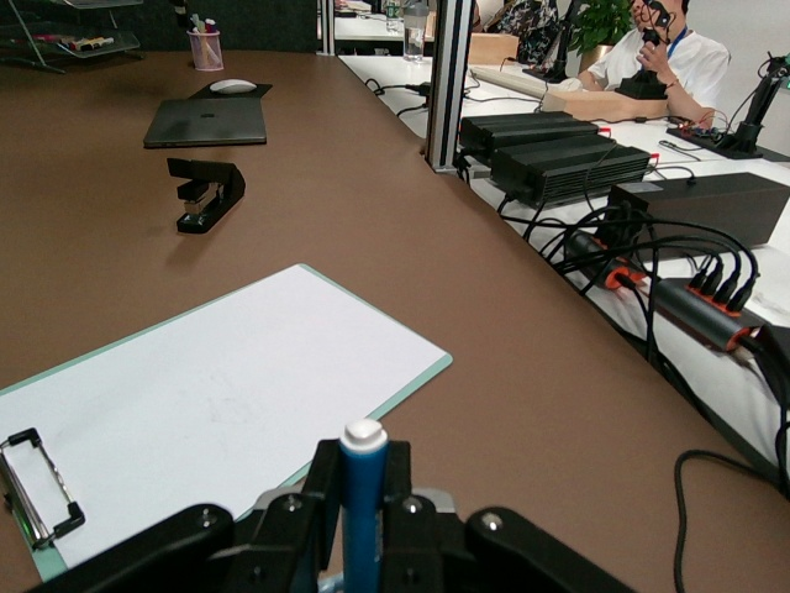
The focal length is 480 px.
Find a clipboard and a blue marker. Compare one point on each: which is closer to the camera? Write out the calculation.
Clipboard: at (210, 407), depth ≈ 36.4 cm
Blue marker: at (363, 441), depth ≈ 13.9 cm
Depths: 13.9 < 36.4
Closer: blue marker
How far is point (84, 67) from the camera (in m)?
1.374
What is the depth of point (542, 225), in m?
0.591
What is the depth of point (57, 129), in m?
0.903
